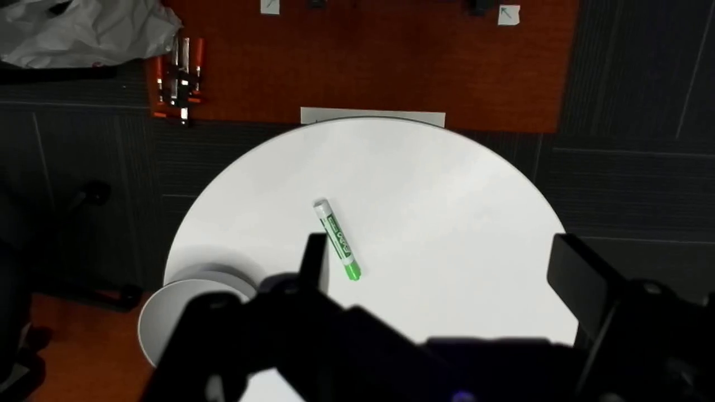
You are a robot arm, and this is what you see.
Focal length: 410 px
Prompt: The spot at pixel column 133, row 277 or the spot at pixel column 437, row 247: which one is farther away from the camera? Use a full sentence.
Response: Of the two, the spot at pixel column 133, row 277 and the spot at pixel column 437, row 247, the farther is the spot at pixel column 133, row 277.

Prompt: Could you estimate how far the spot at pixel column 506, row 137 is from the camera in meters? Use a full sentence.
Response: Along the camera's viewing axis, the spot at pixel column 506, row 137 is 1.26 meters out.

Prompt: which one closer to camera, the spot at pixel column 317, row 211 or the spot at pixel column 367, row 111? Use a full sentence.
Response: The spot at pixel column 317, row 211 and the spot at pixel column 367, row 111 differ in depth, and the closer of them is the spot at pixel column 317, row 211.

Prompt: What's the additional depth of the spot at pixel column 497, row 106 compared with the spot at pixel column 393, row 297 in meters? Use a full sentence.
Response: The front-to-back separation from the spot at pixel column 393, row 297 back to the spot at pixel column 497, row 106 is 0.64 meters.

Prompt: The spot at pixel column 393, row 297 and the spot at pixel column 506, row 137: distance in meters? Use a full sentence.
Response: In the real scene, the spot at pixel column 393, row 297 and the spot at pixel column 506, row 137 are separated by 0.85 meters, point to point.

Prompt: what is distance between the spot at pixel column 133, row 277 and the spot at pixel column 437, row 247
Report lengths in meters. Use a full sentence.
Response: The 3D distance between the spot at pixel column 133, row 277 and the spot at pixel column 437, row 247 comes to 1.27 meters.

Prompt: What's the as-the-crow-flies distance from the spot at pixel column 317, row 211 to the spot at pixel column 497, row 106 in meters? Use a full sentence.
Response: The distance of the spot at pixel column 317, row 211 from the spot at pixel column 497, row 106 is about 0.89 meters.

